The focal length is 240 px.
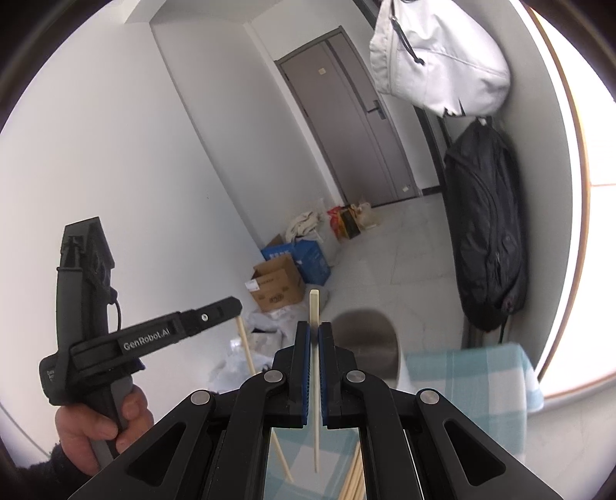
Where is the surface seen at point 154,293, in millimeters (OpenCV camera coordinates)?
(-715, 119, 874)

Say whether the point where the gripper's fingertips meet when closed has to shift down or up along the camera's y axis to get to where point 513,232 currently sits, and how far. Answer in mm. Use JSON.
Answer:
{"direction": "up", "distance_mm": 101}

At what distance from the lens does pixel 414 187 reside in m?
2.254

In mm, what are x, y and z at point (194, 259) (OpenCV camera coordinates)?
(-608, -38, 1084)

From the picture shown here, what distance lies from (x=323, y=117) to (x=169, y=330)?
8.563 ft

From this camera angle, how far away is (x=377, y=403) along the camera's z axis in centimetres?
6.2

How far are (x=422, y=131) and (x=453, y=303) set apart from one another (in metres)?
1.781

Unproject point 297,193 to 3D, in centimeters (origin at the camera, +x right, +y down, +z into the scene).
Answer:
(-15.4, -65.1, 202.6)

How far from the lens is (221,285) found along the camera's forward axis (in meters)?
1.205

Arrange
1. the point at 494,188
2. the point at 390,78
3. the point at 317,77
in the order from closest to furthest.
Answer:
1. the point at 390,78
2. the point at 494,188
3. the point at 317,77

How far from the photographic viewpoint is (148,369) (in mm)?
765

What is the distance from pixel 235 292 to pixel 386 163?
6.378 ft

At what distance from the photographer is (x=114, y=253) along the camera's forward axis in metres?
0.731

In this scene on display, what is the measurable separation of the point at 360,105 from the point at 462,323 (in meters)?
2.158

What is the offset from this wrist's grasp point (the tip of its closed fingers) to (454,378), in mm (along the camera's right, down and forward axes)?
(224, 145, 177)

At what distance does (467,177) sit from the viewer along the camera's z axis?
1.109ft

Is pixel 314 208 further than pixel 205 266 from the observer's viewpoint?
Yes

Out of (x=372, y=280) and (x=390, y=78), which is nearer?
(x=390, y=78)

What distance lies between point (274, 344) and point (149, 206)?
0.939 metres

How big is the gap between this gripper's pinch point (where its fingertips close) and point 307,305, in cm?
116.2

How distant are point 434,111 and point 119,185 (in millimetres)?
1181

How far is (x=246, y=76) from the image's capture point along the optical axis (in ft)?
5.172

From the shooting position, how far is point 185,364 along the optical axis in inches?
36.52

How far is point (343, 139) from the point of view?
7.341 feet

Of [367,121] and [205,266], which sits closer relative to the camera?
[205,266]

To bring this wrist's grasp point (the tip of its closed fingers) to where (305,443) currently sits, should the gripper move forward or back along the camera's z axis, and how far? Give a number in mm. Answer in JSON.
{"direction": "forward", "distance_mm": 187}

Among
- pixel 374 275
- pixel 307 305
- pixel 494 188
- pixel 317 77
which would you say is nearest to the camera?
pixel 494 188
